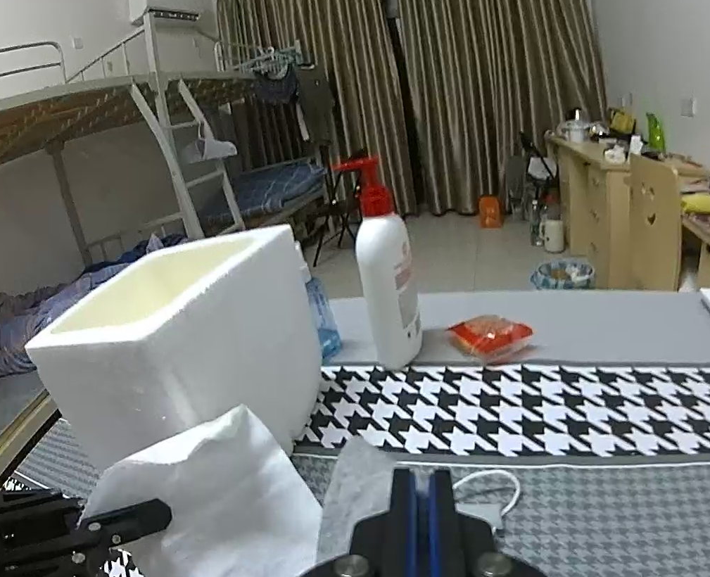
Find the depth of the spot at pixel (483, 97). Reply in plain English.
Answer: Depth: 3.33 m.
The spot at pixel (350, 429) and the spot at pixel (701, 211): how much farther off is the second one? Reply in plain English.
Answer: Looks like 0.41 m.
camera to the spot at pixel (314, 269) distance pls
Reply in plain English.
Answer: It's roughly 3.09 m from the lens.
